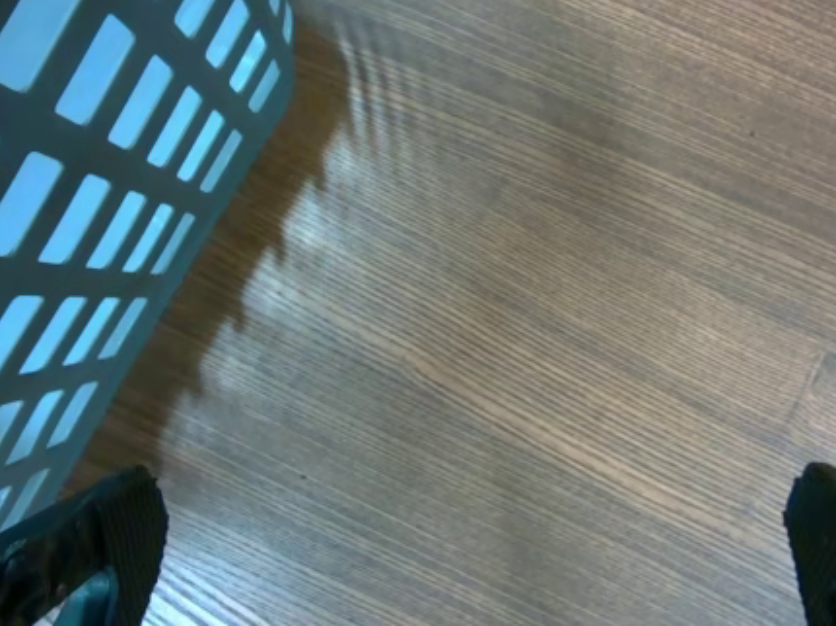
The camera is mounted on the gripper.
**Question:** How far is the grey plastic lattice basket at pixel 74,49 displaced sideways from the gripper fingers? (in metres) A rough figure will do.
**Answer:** 0.09 m to the left or so.

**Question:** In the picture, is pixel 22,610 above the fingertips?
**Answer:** No.

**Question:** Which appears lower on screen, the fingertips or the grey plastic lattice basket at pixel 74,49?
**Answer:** In the shot, the fingertips appear lower than the grey plastic lattice basket at pixel 74,49.

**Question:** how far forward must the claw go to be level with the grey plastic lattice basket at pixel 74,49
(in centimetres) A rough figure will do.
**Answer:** The grey plastic lattice basket at pixel 74,49: 8 cm.

